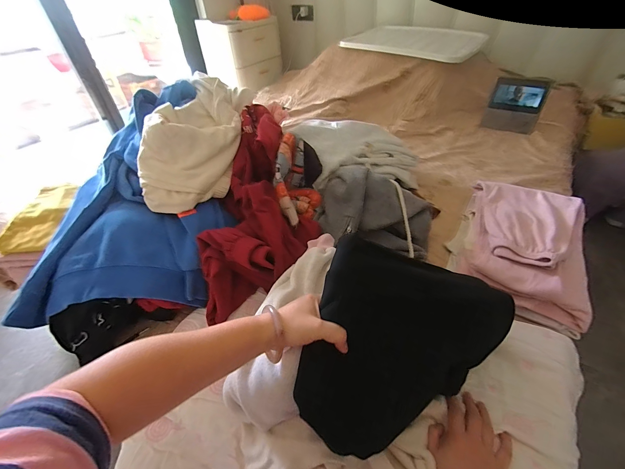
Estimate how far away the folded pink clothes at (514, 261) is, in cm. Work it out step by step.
Edges: (477, 183), (579, 337)
Real size ≈ 41.0 cm
Size in the image = √((579 - 477)² + (337 - 183)²) = 185 px
Focal length ≈ 290 px
Distance from the camera = focal length · real size / size in the image = 290 · 41.0 / 185 = 64.3 cm
